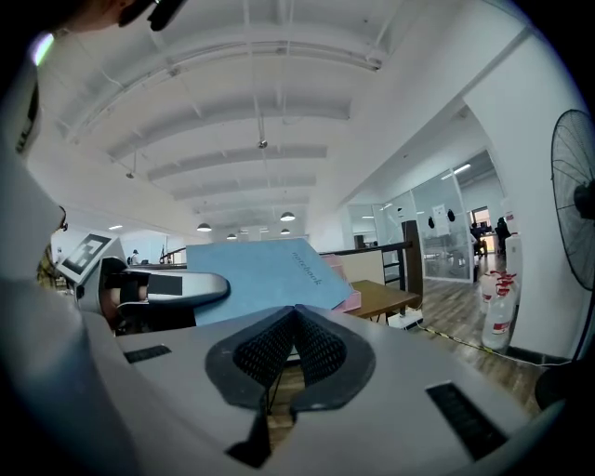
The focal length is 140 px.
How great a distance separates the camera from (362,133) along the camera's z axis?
2039 mm

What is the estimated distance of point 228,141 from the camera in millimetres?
2772

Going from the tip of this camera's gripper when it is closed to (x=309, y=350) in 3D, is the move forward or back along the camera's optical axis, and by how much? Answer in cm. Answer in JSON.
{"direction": "back", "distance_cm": 2.6}

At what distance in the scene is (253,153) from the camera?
3.351m

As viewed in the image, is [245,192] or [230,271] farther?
[245,192]

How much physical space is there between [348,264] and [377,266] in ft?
1.069

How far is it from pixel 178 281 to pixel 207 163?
4.350 m

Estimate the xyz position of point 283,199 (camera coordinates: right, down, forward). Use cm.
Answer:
(-50.8, -144.4, 562.2)

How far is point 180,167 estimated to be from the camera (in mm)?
3094

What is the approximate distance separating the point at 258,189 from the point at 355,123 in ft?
11.673

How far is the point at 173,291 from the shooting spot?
0.307 feet

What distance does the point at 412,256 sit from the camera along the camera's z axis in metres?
1.436

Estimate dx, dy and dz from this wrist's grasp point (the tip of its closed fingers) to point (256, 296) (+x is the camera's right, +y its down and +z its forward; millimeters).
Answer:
(-36, 14, 37)

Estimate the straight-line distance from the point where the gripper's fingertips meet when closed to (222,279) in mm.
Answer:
73

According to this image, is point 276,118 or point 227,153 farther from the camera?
point 227,153

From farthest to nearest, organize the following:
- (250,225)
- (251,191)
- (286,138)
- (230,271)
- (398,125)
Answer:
(250,225)
(251,191)
(286,138)
(398,125)
(230,271)

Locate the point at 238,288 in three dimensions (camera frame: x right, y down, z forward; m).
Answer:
(-0.062, 0.059, 0.141)

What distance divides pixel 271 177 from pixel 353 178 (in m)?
2.706

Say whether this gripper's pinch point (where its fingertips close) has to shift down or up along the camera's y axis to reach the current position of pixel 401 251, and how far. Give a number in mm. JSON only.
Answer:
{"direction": "down", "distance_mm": 147}

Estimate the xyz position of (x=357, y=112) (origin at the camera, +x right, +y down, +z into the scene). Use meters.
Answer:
(1.127, -2.218, 1.959)

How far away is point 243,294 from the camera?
140mm

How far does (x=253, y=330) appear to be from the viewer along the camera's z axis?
2.66 inches

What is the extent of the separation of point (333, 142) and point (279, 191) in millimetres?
2605

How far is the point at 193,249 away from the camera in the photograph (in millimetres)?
155

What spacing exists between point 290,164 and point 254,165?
1.050 meters

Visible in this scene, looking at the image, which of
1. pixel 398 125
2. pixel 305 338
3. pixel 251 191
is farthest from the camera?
pixel 251 191

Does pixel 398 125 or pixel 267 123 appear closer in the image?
pixel 398 125
